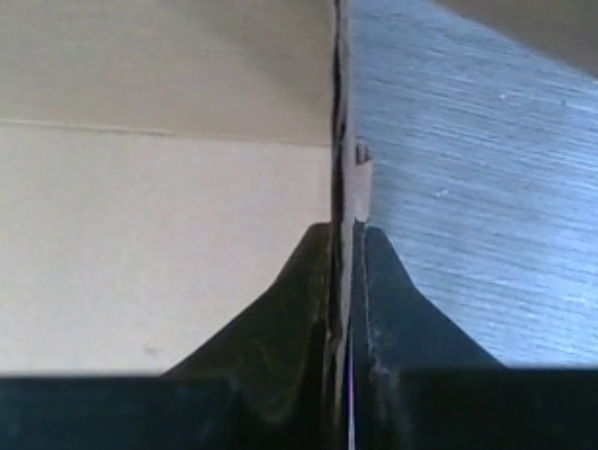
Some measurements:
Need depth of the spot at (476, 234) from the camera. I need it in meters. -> It's 0.308 m away.
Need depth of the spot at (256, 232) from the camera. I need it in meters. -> It's 0.315 m away.
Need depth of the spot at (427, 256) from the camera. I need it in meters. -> It's 0.312 m away.
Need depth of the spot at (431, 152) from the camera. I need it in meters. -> It's 0.307 m away.
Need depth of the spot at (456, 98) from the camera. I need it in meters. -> It's 0.303 m away.
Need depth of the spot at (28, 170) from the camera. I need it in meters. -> It's 0.321 m away.
